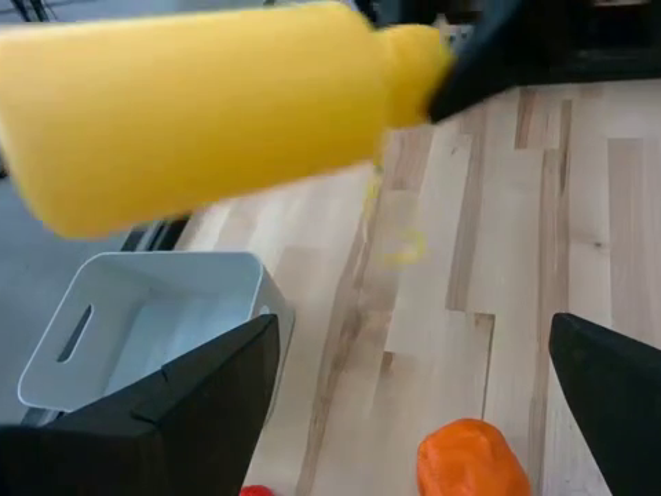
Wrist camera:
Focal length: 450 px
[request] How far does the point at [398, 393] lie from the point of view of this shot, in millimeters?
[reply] Approximately 351 millimeters
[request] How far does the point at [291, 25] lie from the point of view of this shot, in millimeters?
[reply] Approximately 174 millimeters
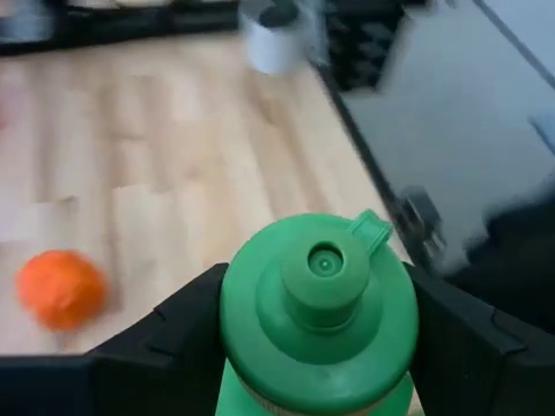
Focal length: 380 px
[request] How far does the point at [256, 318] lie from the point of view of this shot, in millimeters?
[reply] Approximately 82 millimeters
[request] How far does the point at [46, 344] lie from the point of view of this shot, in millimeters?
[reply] Approximately 357 millimeters
